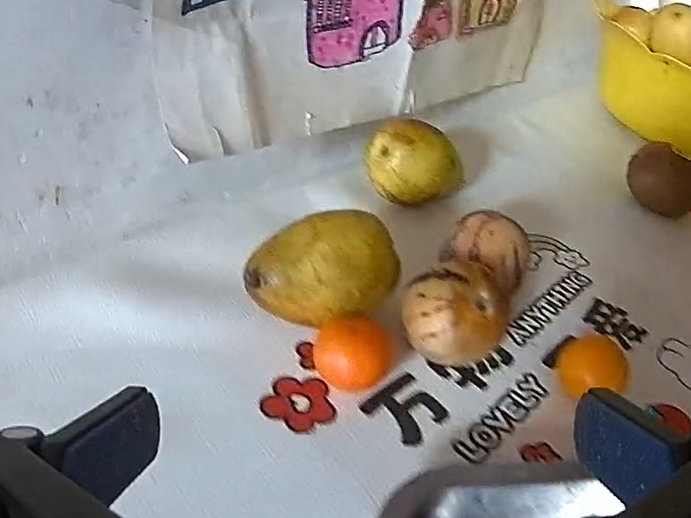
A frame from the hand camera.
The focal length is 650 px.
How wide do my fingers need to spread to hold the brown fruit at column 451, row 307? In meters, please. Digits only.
0.048
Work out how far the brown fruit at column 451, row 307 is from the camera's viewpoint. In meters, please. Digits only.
0.278
